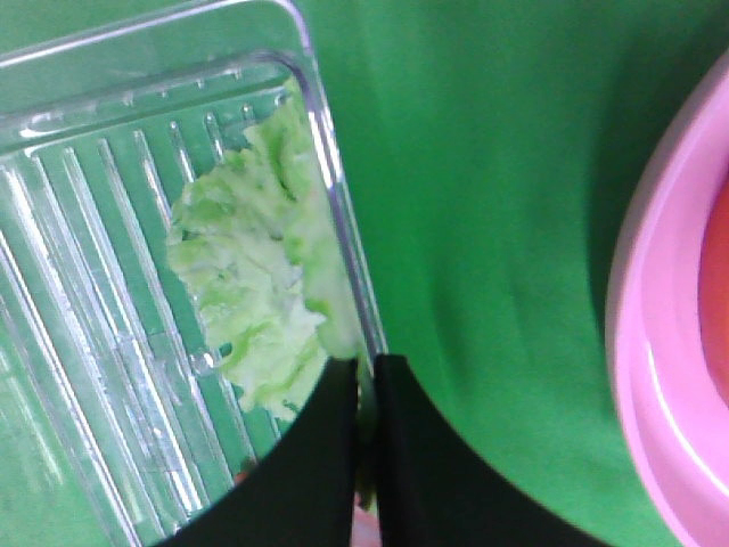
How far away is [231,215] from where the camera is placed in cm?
16.7

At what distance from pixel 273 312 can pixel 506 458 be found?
9.3cm

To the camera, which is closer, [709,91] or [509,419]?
[709,91]

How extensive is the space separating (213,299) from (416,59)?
0.094 m

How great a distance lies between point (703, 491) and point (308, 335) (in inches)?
5.00

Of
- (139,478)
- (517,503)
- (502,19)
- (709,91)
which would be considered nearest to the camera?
(517,503)

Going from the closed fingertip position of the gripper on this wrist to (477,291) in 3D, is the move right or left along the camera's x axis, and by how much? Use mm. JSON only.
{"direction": "right", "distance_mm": 36}

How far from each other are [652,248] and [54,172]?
0.170m

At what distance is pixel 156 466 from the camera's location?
20.0 centimetres

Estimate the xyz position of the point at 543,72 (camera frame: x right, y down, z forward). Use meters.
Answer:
(0.049, -0.047, 0.152)

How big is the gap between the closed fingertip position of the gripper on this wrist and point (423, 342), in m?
0.062

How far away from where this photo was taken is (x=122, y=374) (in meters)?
0.189

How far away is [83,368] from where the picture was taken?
189 millimetres

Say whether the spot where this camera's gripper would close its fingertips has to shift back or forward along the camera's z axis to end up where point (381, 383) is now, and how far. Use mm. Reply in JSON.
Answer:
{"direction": "back", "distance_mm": 18}

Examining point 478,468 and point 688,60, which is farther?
point 688,60

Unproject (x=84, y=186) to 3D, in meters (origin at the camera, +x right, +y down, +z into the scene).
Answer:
(-0.083, -0.019, 0.169)

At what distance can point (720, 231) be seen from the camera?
0.492 ft

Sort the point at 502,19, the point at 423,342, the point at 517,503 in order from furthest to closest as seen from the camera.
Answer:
the point at 423,342
the point at 502,19
the point at 517,503

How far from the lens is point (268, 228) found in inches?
6.67

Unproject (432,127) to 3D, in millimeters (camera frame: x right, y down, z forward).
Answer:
(20, -34, 158)

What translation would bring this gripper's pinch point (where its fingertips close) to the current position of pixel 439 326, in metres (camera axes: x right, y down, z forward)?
(0.024, -0.007, 0.057)

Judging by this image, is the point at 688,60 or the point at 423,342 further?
the point at 423,342

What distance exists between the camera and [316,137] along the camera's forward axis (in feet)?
0.525

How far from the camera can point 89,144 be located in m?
0.165

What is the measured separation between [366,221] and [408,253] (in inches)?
0.64

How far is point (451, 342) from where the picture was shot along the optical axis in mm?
179
